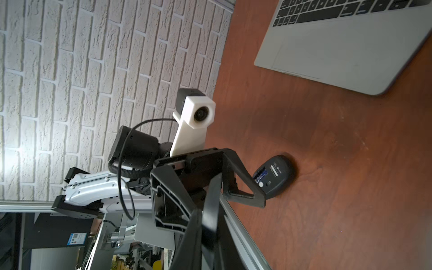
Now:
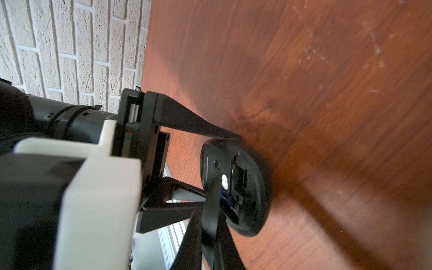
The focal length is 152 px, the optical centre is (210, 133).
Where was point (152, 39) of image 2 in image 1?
[212, 125]
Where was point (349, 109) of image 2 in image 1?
[360, 166]
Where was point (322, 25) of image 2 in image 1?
[337, 131]
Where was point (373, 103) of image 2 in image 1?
[369, 163]
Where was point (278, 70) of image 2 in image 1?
[320, 149]
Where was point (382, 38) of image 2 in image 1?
[363, 139]
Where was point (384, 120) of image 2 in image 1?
[376, 170]
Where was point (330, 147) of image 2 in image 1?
[358, 184]
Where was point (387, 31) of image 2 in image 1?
[364, 137]
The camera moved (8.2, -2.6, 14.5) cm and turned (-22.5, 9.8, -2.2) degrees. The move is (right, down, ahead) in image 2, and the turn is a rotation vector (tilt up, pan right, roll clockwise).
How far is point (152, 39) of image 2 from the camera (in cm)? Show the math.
Match in image 1: (212, 125)
Lens distortion: small, but non-square pixels can throw off triangulation
Depth ≈ 46.4 cm
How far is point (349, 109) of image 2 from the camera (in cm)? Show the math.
Match in image 1: (360, 166)
Lens distortion: small
With the camera's turn undone = (360, 166) rotated by (22.5, -9.8, 2.2) degrees = (314, 110)
Shift in x = 314 − 349 = -35 px
Pixels from centre = 314 − 210 = 104 px
Depth = (focal length × move right − pixels from centre × move ahead) / shift = (152 × 8.2 − 104 × 14.5) / (-35) = (1246.4 − 1508) / (-35) = -261.6 / (-35) = 7.5 cm
